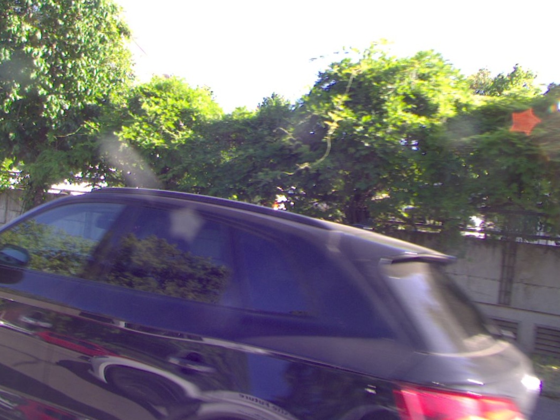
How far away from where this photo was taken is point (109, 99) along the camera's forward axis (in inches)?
486

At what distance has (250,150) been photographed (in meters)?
10.2

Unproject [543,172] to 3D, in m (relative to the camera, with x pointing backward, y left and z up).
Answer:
(-7.12, -3.41, 0.47)

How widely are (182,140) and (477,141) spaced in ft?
18.8

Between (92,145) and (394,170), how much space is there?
6456 mm

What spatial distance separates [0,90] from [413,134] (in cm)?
888

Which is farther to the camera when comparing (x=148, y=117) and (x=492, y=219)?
(x=148, y=117)

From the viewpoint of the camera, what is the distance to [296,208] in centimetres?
984

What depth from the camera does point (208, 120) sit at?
36.7 ft

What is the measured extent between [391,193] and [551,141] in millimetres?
2308

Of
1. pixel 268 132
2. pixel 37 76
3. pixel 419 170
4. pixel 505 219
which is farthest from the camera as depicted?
pixel 37 76

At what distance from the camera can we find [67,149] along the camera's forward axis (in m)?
11.3

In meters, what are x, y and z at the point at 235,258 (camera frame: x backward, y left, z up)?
(-2.27, 0.19, -0.20)

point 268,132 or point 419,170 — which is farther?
point 268,132

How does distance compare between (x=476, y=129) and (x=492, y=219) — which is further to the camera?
(x=492, y=219)

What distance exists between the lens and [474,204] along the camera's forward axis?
8.25 meters

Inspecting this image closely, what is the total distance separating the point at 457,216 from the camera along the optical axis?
787 centimetres

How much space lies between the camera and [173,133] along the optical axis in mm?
11289

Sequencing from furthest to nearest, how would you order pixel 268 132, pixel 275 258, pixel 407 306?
pixel 268 132 → pixel 275 258 → pixel 407 306

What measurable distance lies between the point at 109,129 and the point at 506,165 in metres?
8.04

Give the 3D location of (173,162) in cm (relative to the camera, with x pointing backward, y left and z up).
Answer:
(-1106, 226, 95)

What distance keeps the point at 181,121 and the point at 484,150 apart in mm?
6236

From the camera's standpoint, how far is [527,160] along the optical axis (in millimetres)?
7407
